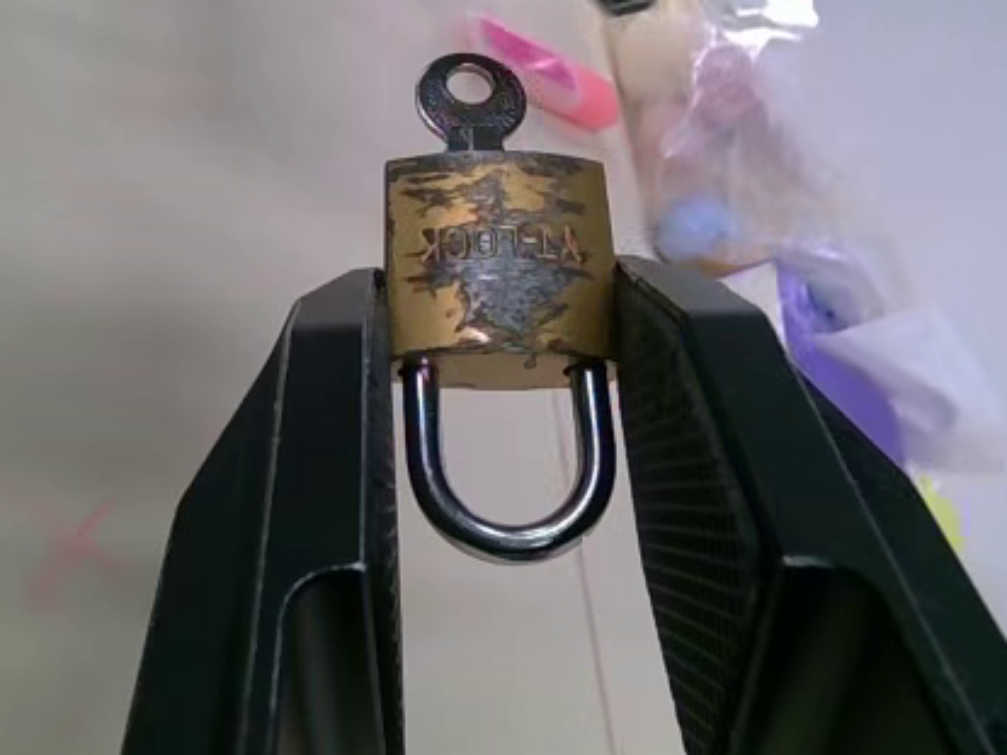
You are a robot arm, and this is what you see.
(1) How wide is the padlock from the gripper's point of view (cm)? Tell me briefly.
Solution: Just about 2.2 centimetres.
